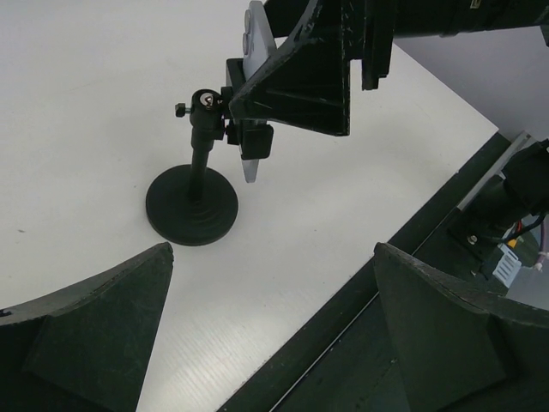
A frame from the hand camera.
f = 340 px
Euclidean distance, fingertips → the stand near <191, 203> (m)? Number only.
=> 0.274
